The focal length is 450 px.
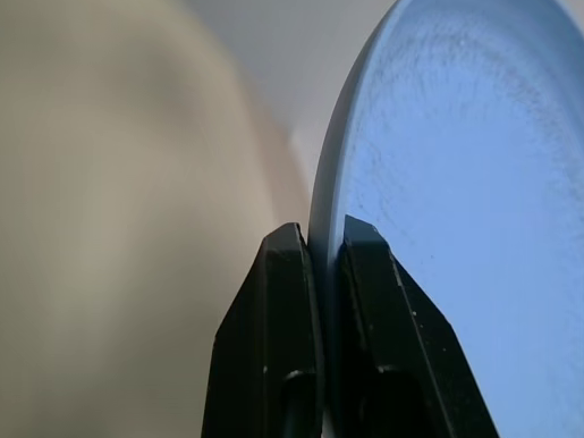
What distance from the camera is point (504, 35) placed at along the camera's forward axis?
0.159 metres

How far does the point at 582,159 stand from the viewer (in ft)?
0.639

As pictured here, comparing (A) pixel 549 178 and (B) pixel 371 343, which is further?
(A) pixel 549 178

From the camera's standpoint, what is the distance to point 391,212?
124mm

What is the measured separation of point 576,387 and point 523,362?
35 millimetres

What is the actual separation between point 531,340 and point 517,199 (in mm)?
51

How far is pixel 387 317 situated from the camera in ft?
0.216

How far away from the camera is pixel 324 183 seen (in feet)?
0.277

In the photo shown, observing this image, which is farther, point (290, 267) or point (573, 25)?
point (573, 25)

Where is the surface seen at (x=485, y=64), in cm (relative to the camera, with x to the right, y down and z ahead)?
(6.7, -5.4, 15.7)

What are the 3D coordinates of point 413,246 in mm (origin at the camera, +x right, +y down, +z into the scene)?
(34, 8, 128)

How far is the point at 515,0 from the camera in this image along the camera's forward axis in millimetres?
150

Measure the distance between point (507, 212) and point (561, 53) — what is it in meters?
0.067

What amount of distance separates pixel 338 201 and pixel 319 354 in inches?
1.11

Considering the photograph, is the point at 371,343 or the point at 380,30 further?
the point at 380,30

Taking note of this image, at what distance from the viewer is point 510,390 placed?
152 millimetres

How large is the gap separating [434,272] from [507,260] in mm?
43

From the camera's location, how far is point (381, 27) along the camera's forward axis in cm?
10.4

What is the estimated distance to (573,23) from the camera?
16.5 centimetres

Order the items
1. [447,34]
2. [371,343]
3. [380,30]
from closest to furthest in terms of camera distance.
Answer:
[371,343] < [380,30] < [447,34]

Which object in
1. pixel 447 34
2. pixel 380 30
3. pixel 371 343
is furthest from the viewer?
pixel 447 34

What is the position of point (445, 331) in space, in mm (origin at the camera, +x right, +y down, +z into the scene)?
(23, 17, 68)
